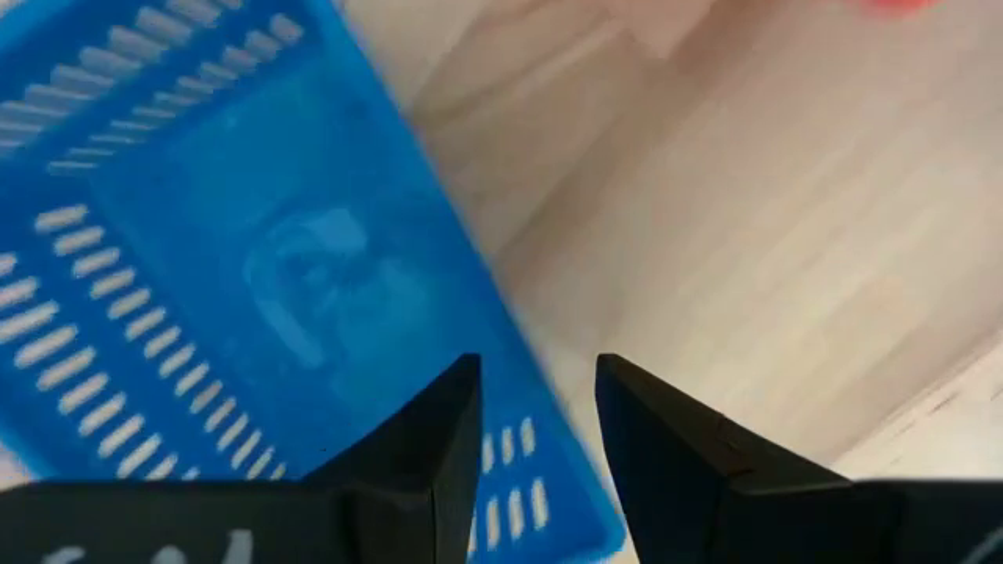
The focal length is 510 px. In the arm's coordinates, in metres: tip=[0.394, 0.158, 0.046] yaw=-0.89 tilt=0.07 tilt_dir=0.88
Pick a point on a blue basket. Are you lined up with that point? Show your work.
Blue basket: pixel (248, 292)
Where the gripper would land: (535, 296)
Gap right in the picture ≈ -0.091 m
Gap up in the picture ≈ 0.000 m
Picture right, in the arm's axes = (cos(yaw), sin(yaw)) = (cos(-0.89), sin(-0.89)) = (0.629, -0.777)
Picture up, in the arm's axes = (-sin(yaw), cos(yaw)) = (0.777, 0.629)
Move = gap right · picture right + gap up · picture up = -0.091 · (0.629, -0.777) + 0.000 · (0.777, 0.629) = (-0.057, 0.071) m
Target = tip + move = (0.394, 0.158) + (-0.057, 0.071) = (0.337, 0.229) m
Distance to move = √((-0.057)² + 0.071²) = 0.091 m
Lined up (within 0.02 m)? 0.091 ≥ 0.02, so no
